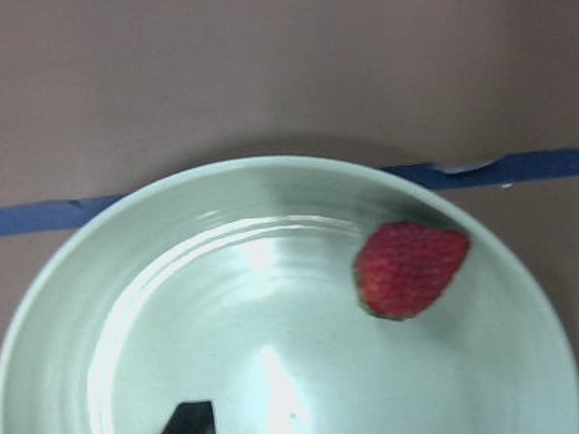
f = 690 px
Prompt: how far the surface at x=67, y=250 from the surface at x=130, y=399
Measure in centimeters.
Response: 6.5 centimetres.

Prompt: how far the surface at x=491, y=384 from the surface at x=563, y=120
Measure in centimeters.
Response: 9.4 centimetres.

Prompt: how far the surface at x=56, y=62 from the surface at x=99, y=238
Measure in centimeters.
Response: 6.0 centimetres.

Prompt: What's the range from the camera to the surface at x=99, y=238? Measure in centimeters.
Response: 22.8 centimetres.

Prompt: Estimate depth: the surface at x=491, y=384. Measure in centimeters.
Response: 23.3 centimetres.

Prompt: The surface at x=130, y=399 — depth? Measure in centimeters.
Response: 25.6 centimetres.

